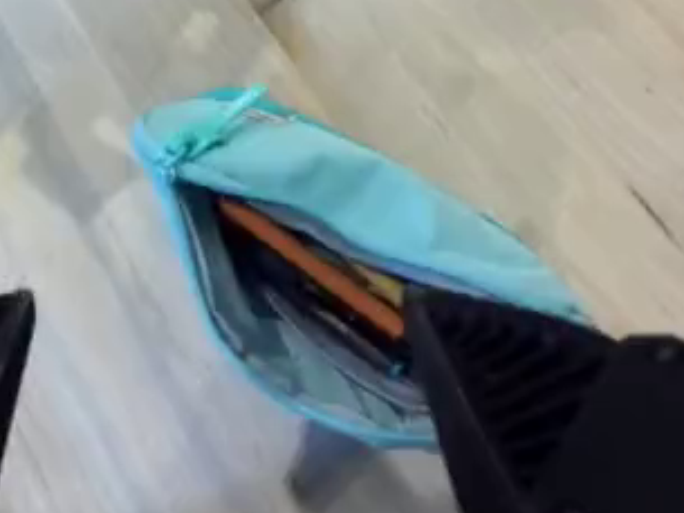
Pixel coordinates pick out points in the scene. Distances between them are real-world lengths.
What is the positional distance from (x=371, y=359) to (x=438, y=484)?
7.2 cm

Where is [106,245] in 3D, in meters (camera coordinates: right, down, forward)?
(-0.136, -0.006, 0.462)

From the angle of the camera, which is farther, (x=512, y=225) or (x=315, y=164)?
(x=512, y=225)

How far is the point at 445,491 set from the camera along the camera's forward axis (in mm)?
400

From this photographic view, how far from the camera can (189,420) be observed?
0.434 meters

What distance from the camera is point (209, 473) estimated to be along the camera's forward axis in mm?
427

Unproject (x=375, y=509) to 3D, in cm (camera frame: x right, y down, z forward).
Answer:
(1.5, 12.2, 40.5)

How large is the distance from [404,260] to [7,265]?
0.267 m

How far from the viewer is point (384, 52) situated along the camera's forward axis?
17.40 inches

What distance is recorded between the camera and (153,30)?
47.8 cm

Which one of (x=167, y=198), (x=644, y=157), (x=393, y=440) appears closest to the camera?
(x=393, y=440)

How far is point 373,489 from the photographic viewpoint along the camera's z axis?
0.407 meters

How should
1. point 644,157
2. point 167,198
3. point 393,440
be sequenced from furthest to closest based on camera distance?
1. point 644,157
2. point 167,198
3. point 393,440

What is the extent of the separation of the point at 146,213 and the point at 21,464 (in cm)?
16.2

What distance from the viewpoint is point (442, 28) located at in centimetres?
43.7

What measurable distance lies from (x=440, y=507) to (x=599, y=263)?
0.443ft

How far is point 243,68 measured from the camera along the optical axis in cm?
46.0

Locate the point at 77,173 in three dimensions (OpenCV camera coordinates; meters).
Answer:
(-0.158, -0.050, 0.475)

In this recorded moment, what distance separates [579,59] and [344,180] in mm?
140

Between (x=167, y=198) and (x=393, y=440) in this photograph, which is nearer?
(x=393, y=440)

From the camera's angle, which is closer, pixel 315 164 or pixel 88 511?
pixel 315 164

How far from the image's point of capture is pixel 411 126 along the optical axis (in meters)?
0.432

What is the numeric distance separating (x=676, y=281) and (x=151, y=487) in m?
0.275
